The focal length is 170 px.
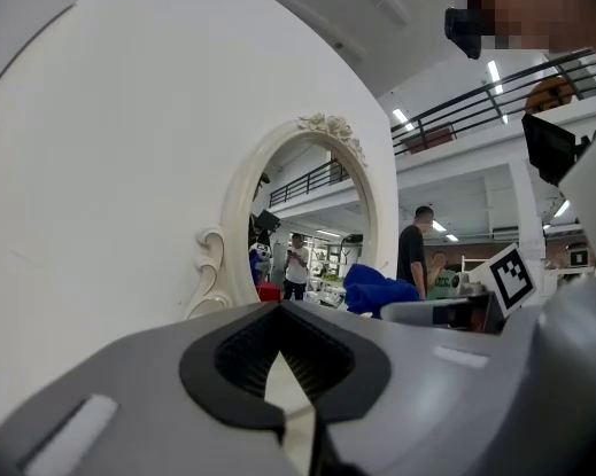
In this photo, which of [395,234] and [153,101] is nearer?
[153,101]

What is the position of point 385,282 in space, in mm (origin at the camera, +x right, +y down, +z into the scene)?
(106, 55, 202)

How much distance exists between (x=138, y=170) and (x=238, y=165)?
0.21m

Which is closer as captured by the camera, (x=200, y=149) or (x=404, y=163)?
(x=200, y=149)

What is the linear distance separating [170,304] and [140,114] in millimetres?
416

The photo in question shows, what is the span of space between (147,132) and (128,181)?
0.12 m

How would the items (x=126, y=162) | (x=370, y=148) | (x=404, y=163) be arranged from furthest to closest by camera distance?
(x=404, y=163) > (x=370, y=148) > (x=126, y=162)

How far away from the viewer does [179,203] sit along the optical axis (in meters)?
0.29

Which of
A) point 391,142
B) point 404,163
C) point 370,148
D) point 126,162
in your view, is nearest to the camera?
point 126,162

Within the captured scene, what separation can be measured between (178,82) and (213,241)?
1.346 feet

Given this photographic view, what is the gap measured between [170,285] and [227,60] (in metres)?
0.62

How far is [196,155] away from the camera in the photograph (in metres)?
0.31

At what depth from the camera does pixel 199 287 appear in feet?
1.00

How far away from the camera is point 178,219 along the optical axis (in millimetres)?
295

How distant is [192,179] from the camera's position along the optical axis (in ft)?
1.00

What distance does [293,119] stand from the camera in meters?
0.40

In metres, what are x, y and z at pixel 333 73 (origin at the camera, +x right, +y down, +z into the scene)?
(0.188, -0.751, 0.598)

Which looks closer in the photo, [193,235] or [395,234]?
[193,235]

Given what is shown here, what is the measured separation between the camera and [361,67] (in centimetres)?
280.5

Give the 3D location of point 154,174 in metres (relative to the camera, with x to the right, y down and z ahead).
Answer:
(-0.283, -0.120, 0.262)

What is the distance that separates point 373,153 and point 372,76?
4.27 metres

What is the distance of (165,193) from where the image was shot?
27.8 centimetres

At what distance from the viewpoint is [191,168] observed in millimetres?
303
